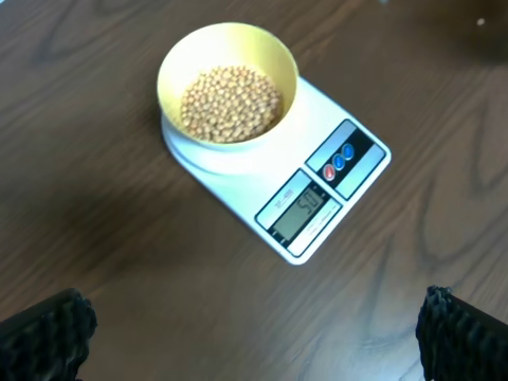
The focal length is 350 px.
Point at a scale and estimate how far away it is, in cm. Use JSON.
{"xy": [325, 191], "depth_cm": 32.6}
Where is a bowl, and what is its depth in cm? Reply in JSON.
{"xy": [225, 87], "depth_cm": 32.7}
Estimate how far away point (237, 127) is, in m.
0.308
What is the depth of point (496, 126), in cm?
36.8
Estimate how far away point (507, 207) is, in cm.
33.9
